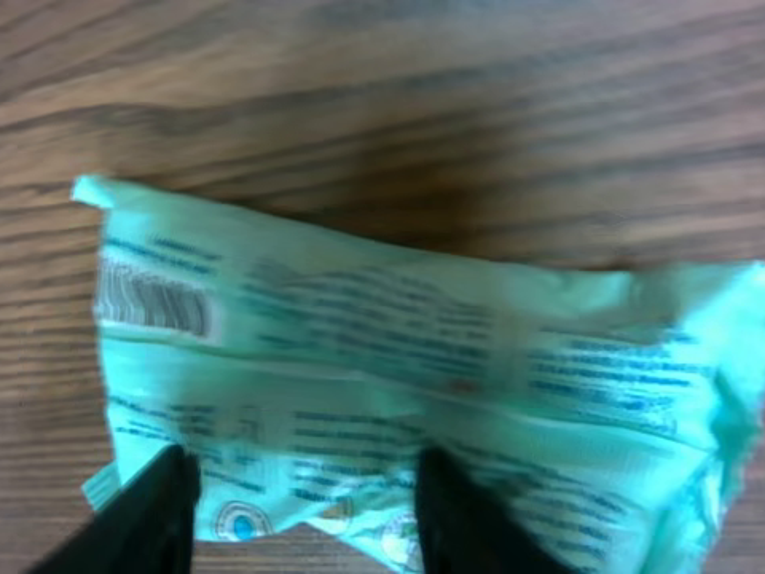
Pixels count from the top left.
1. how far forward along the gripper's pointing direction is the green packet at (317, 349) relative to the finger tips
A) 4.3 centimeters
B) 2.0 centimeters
B
